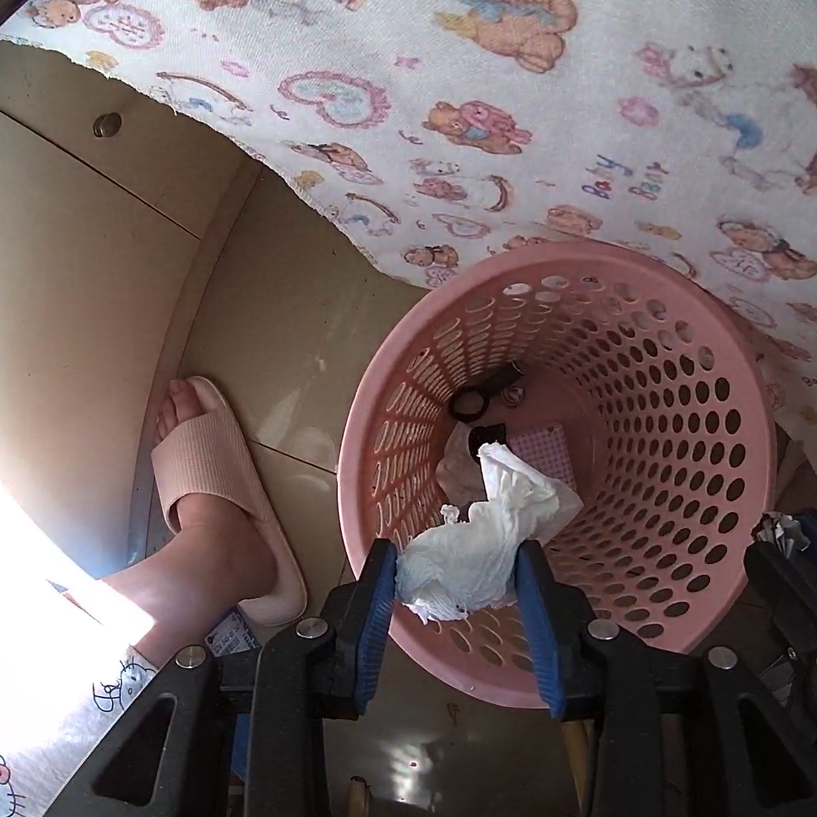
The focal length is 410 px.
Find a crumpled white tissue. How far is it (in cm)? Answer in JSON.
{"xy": [474, 548], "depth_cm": 11.7}
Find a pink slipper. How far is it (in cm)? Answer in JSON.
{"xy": [213, 481], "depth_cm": 32.9}
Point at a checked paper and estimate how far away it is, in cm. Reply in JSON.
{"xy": [544, 451], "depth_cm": 37.4}
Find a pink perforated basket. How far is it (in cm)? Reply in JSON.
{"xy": [687, 428], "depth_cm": 25.6}
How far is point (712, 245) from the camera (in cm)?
11.6
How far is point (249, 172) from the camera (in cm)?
33.0
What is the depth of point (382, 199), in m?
0.181
